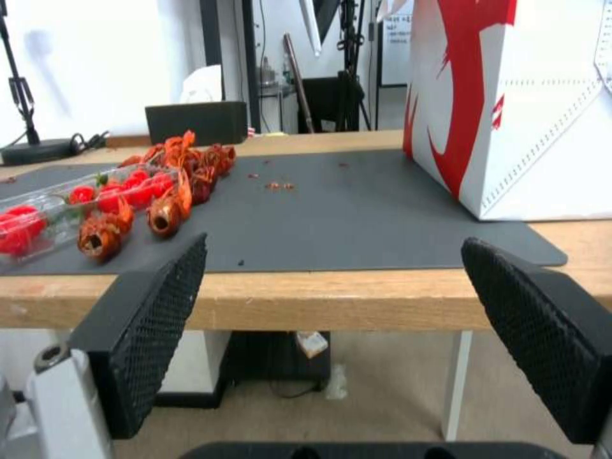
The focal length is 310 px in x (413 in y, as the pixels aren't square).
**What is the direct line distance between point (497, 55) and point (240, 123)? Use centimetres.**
Close to 62.8 centimetres.

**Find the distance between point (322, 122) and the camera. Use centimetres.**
Its depth is about 297.8 centimetres.

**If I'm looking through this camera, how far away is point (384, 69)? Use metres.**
I'd say 2.577 metres.

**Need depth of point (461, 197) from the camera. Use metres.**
0.327 metres from the camera.

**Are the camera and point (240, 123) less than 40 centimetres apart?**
No.

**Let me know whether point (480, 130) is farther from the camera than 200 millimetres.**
Yes.

